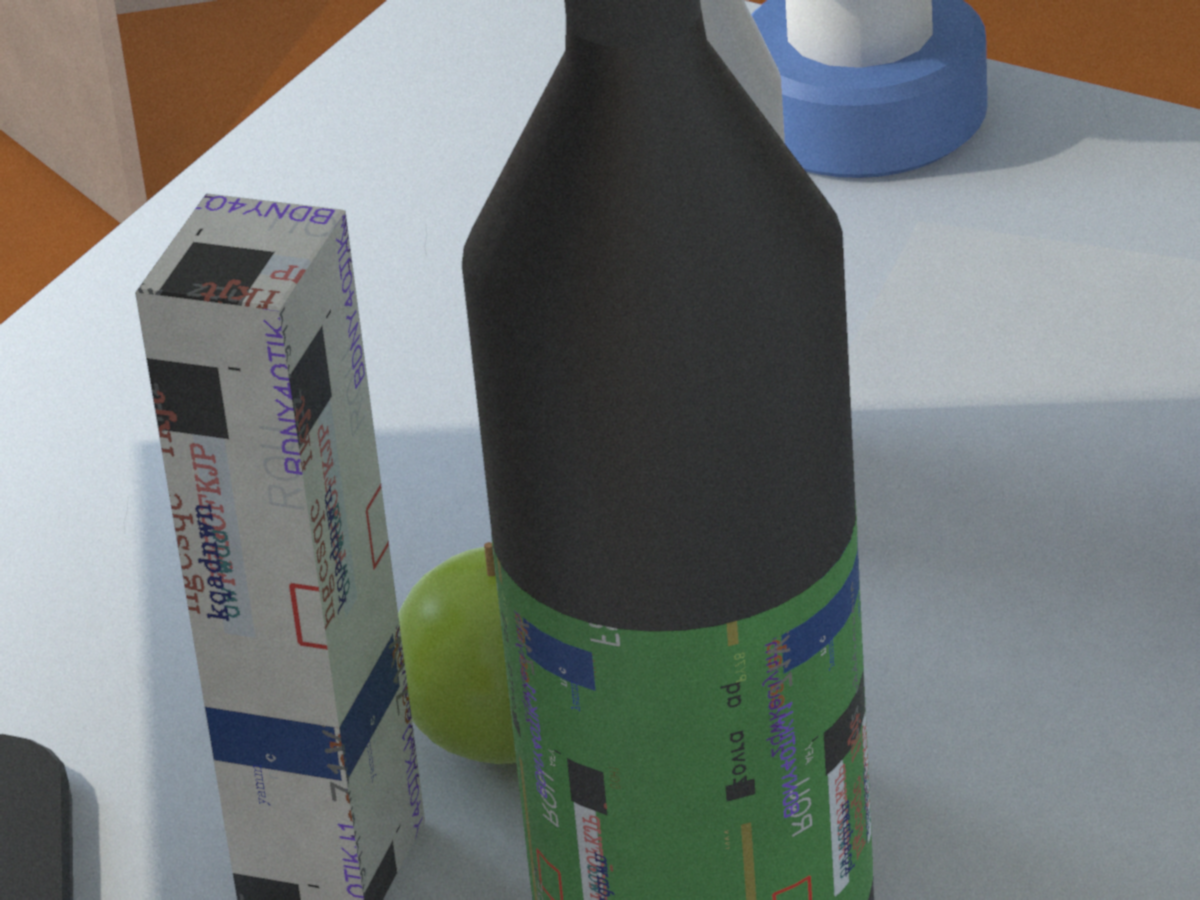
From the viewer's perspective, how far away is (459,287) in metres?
1.37

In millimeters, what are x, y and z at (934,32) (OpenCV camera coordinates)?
(113, -141, 1415)

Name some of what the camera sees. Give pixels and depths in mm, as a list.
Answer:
- box (284, 546): 1052 mm

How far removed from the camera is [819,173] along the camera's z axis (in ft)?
4.63

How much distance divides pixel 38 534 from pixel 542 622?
335 mm

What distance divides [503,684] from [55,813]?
0.430 ft

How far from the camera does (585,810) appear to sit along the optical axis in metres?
1.01

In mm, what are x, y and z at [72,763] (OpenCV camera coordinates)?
(-150, 89, 1192)

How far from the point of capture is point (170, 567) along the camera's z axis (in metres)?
1.26

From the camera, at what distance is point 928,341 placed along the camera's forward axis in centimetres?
132.8

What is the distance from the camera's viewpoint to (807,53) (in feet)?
4.61

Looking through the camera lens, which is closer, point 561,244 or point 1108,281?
point 561,244

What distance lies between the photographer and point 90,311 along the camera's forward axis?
1379 mm

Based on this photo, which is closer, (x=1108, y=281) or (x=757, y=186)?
(x=757, y=186)

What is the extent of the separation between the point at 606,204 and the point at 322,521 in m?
0.17

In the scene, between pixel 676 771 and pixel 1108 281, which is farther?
pixel 1108 281

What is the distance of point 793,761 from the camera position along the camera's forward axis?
1005 mm

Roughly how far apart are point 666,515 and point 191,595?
0.17 meters
